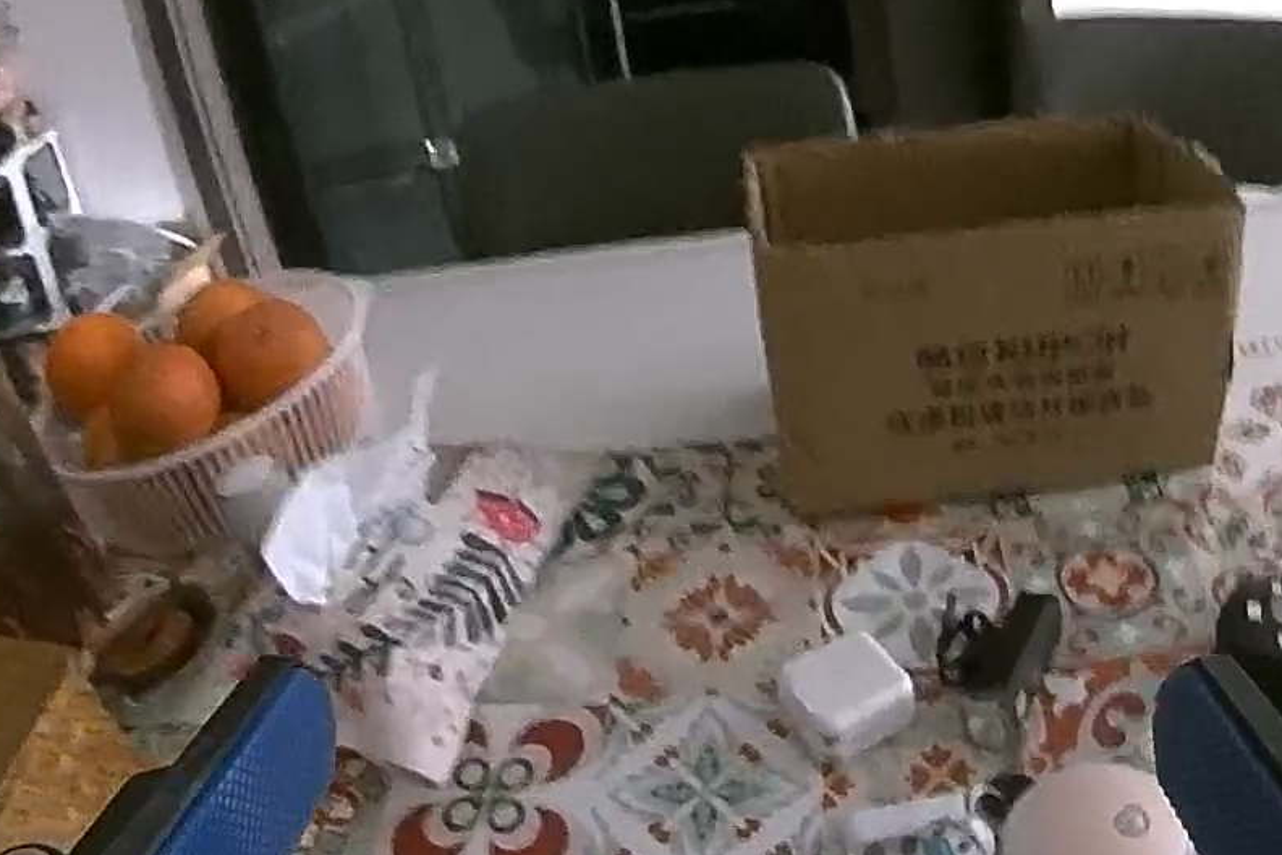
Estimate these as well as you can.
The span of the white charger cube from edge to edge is 4.9 cm.
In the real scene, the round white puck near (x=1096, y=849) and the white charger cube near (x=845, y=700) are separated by 11.8 cm, point to point.
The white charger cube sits 37.7 cm from the camera.
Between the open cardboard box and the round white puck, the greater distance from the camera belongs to the open cardboard box.
